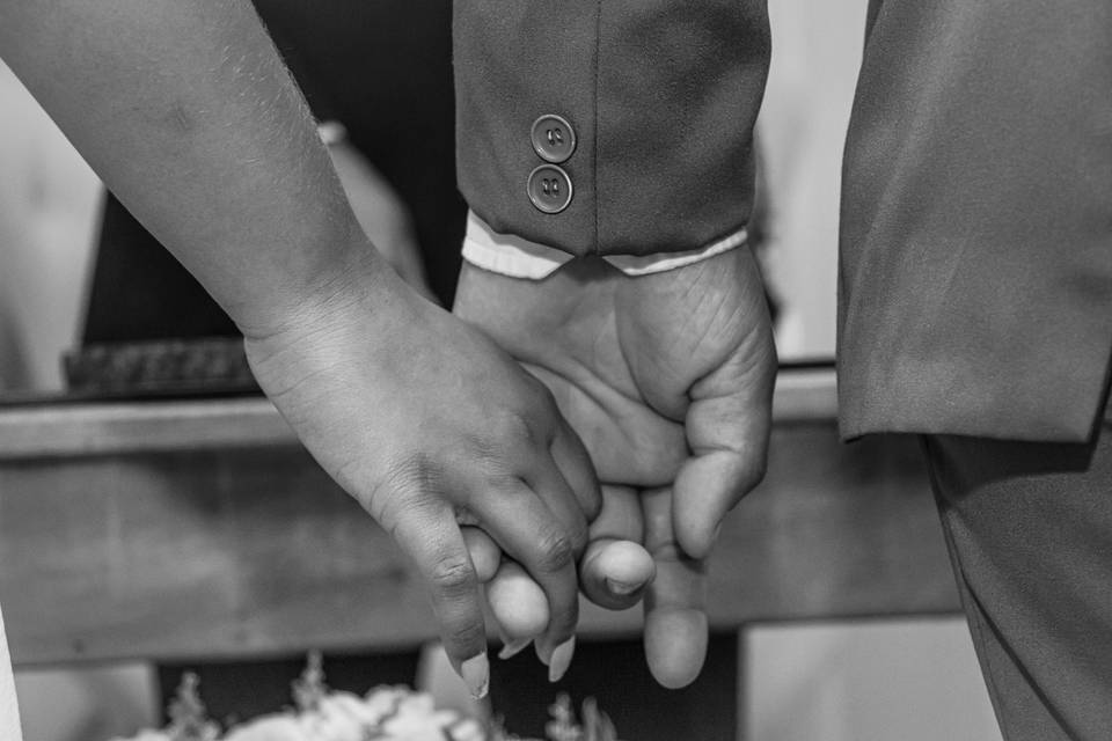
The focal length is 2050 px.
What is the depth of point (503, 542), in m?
0.729
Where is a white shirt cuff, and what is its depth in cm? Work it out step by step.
Location: (551, 257)
Opposite edges: (463, 250), (744, 243)
Span in the image = sqrt((744 - 463)**2 + (250 - 243)**2) = 281 px
Real span ~ 10.5 cm
Depth = focal length * real span / span in the image = 2050 * 10.5 / 281 = 76.6 cm
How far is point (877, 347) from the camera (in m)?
0.631
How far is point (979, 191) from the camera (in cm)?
60.4
